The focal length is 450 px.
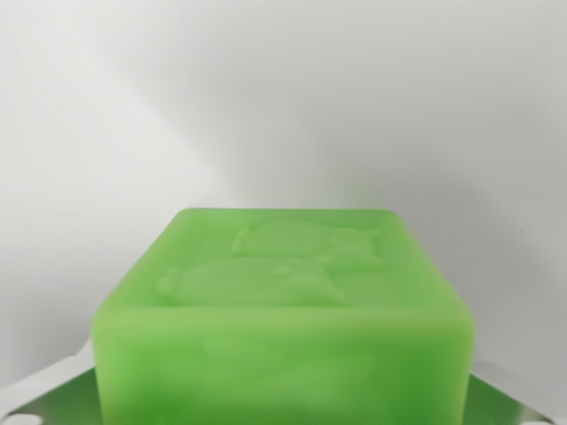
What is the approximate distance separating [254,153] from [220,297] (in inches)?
1.82

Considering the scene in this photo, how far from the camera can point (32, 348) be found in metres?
0.124

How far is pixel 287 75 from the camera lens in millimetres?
104

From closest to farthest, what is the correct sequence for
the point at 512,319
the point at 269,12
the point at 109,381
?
the point at 109,381 < the point at 269,12 < the point at 512,319

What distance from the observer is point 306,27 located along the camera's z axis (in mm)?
101

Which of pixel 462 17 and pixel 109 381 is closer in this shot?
pixel 109 381

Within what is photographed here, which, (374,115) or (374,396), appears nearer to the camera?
(374,396)

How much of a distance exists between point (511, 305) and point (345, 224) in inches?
2.04

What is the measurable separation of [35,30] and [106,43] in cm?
1.6

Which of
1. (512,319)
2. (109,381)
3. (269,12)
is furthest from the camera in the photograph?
(512,319)

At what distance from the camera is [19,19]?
0.101 m

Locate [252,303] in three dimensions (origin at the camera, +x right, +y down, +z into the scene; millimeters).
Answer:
(-6, 14, 71)

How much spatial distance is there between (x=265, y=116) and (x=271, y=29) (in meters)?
0.019

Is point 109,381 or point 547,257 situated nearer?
point 109,381

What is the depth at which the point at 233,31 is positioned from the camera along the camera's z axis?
101 mm

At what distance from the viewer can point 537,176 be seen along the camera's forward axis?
11.0cm

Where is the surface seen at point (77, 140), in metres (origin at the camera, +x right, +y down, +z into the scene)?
(-0.051, -0.018, 0.108)

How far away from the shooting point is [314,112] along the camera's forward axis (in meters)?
0.106

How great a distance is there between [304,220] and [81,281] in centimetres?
6.1

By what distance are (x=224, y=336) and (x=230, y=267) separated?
1.8 centimetres

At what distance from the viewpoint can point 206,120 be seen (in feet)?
0.350

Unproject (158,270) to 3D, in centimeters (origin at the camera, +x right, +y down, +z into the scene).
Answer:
(-2.4, 1.0, 8.0)

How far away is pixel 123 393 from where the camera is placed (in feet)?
0.225
